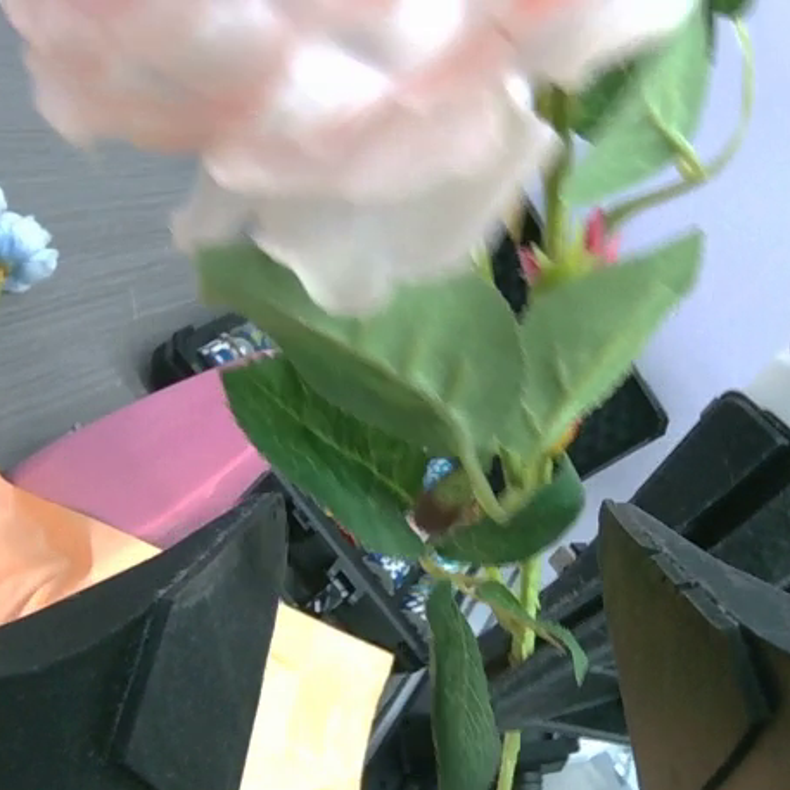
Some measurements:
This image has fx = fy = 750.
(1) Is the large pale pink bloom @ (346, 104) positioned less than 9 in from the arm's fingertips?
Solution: Yes
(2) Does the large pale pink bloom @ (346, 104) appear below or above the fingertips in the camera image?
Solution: Above
